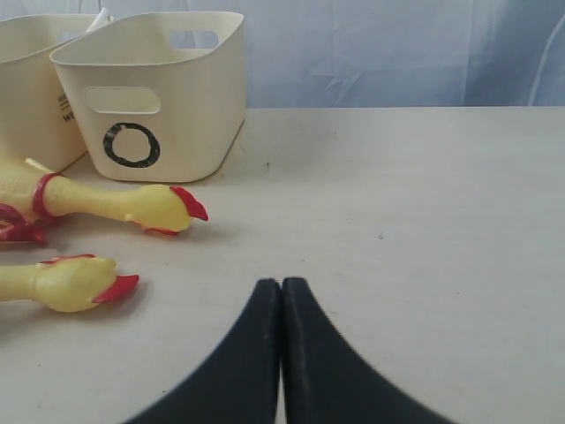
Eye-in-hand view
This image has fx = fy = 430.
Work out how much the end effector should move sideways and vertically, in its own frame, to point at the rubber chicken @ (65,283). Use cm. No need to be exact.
Left: 16 centimetres, down: 11 centimetres.
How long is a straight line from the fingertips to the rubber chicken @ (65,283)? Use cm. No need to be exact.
28 centimetres.
